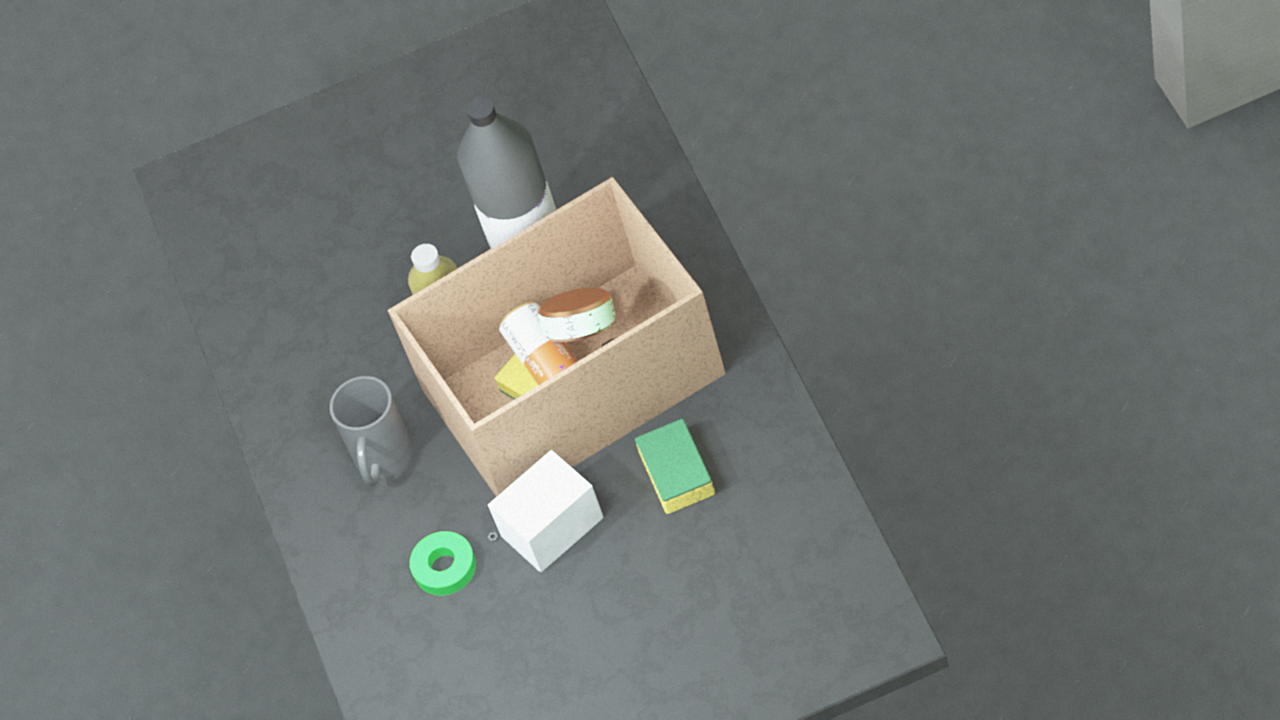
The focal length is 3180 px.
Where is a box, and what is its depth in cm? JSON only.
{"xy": [546, 511], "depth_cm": 353.3}
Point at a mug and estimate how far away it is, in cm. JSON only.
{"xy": [371, 428], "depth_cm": 359.8}
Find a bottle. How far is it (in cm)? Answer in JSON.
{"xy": [502, 173], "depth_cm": 359.1}
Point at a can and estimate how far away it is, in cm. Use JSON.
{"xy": [576, 314], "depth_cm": 356.6}
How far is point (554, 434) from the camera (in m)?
3.580
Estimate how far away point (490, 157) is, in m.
3.581
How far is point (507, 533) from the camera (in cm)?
357.6
